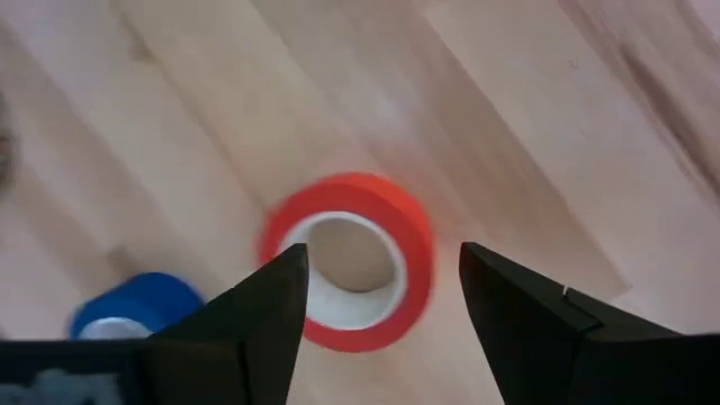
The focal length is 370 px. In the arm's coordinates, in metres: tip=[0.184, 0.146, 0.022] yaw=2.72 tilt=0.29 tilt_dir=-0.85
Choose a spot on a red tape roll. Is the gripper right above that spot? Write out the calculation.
Red tape roll: at (419, 253)
Spot straight below the gripper: (407, 238)
Error right in the image ≈ 0.005 m
Error up in the image ≈ -0.006 m
Image right, in the arm's axes = (cos(yaw), sin(yaw)) = (cos(2.72), sin(2.72)) = (-0.912, 0.409)
Image up, in the arm's axes = (-sin(yaw), cos(yaw)) = (-0.409, -0.912)
Move = error right × image right + error up × image up = 0.005 × (-0.912, 0.409) + (-0.006) × (-0.409, -0.912) = (-0.002, 0.008) m
Target = tip + move = (0.184, 0.146) + (-0.002, 0.008) = (0.182, 0.154) m
Length of the move = √((-0.002)² + 0.008²) = 0.008 m
Lined up (within 0.02 m)? 0.008 < 0.02, so yes
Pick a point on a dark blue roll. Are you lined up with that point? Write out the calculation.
Dark blue roll: at (133, 308)
Spot straight below the gripper: (407, 238)
Error right in the image ≈ -0.117 m
Error up in the image ≈ -0.038 m
Image right, in the arm's axes = (cos(yaw), sin(yaw)) = (cos(2.72), sin(2.72)) = (-0.912, 0.409)
Image up, in the arm's axes = (-sin(yaw), cos(yaw)) = (-0.409, -0.912)
Move = error right × image right + error up × image up = -0.117 × (-0.912, 0.409) + (-0.038) × (-0.409, -0.912) = (0.122, -0.013) m
Target = tip + move = (0.184, 0.146) + (0.122, -0.013) = (0.306, 0.133) m
Length of the move = √(0.122² + (-0.013)²) = 0.123 m
Lined up (within 0.02 m)? 0.123 ≥ 0.02, so no
